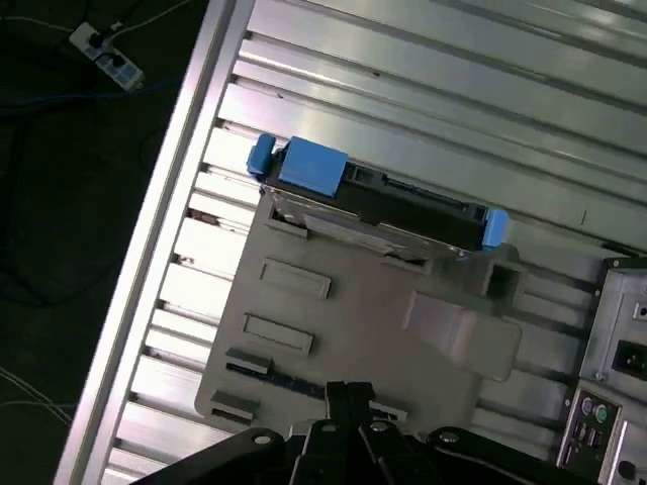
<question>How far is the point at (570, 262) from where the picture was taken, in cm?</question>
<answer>Roughly 33.3 centimeters.</answer>
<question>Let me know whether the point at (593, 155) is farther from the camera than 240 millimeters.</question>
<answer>Yes.</answer>
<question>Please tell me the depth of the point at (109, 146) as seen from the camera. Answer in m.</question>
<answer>Roughly 1.153 meters.</answer>
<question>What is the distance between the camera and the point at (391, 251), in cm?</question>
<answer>Roughly 26.8 centimeters.</answer>
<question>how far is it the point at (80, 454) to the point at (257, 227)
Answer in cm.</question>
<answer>Roughly 23.7 centimeters.</answer>
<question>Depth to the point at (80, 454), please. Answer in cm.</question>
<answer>Roughly 32.6 centimeters.</answer>
